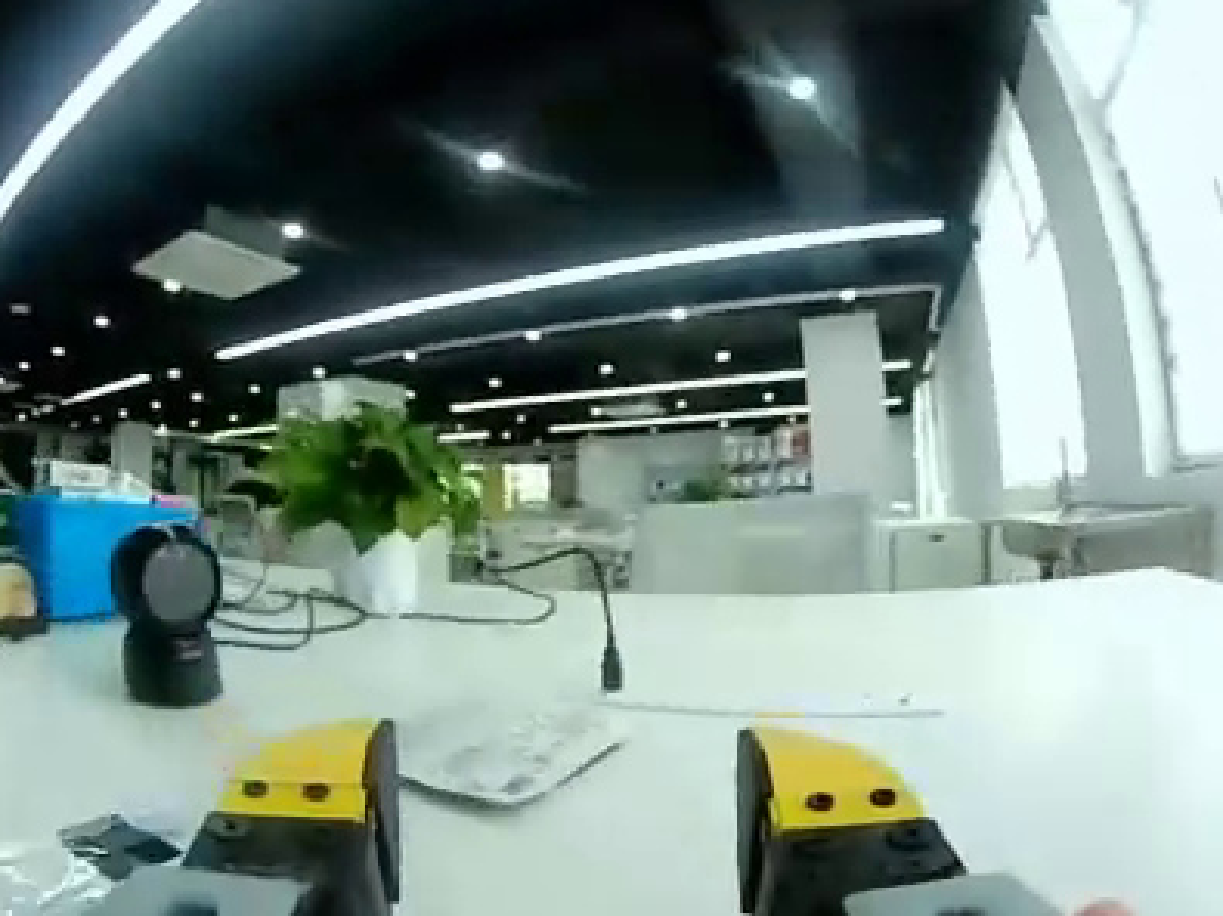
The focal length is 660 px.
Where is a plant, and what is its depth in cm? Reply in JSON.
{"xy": [366, 471], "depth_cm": 88.6}
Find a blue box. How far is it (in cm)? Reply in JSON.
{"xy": [72, 533], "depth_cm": 56.9}
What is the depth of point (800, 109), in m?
2.896
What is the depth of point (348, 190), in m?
3.488
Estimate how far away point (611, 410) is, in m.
5.219
